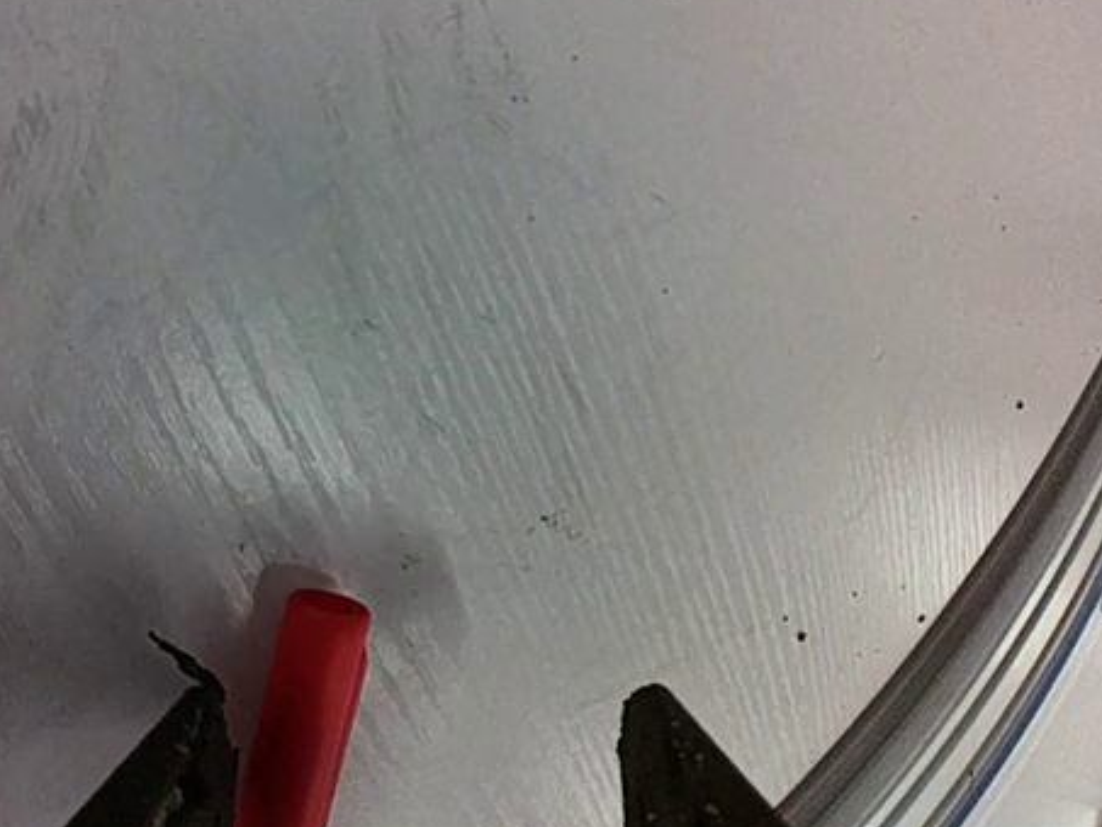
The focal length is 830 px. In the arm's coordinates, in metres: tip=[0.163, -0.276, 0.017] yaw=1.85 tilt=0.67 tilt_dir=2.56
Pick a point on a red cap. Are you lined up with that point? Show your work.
Red cap: pixel (300, 730)
Spot straight below the gripper: (367, 660)
Error right in the image ≈ -0.013 m
Error up in the image ≈ -0.005 m
Image right, in the arm's axes = (cos(yaw), sin(yaw)) = (cos(1.85), sin(1.85)) = (-0.276, 0.961)
Image up, in the arm's axes = (-sin(yaw), cos(yaw)) = (-0.961, -0.276)
Move = error right × image right + error up × image up = -0.013 × (-0.276, 0.961) + (-0.005) × (-0.961, -0.276) = (0.008, -0.011) m
Target = tip + move = (0.163, -0.276) + (0.008, -0.011) = (0.171, -0.287) m
Distance to move = √(0.008² + (-0.011)²) = 0.014 m
Lined up (within 0.02 m)? 0.014 < 0.02, so yes
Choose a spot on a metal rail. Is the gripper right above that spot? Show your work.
Metal rail: pixel (993, 611)
Spot straight below the gripper: (367, 660)
Error right in the image ≈ 0.204 m
Error up in the image ≈ -0.048 m, ignoring height (the point only appears above the landing spot because of the viewpoint)
Image right, in the arm's axes = (cos(yaw), sin(yaw)) = (cos(1.85), sin(1.85)) = (-0.276, 0.961)
Image up, in the arm's axes = (-sin(yaw), cos(yaw)) = (-0.961, -0.276)
Move = error right × image right + error up × image up = 0.204 × (-0.276, 0.961) + (-0.048) × (-0.961, -0.276) = (-0.010, 0.209) m
Target = tip + move = (0.163, -0.276) + (-0.010, 0.209) = (0.153, -0.067) m
Distance to move = √((-0.010)² + 0.209²) = 0.209 m
Lined up (within 0.02 m)? 0.209 ≥ 0.02, so no
